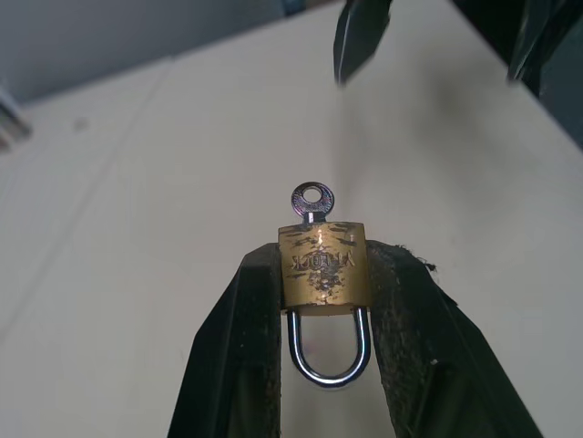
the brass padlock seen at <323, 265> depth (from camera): 8.7 cm.
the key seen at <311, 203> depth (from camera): 10.3 cm.
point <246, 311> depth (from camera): 6.8 cm.
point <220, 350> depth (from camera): 6.3 cm.
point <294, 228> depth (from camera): 9.5 cm.
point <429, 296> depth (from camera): 6.8 cm.
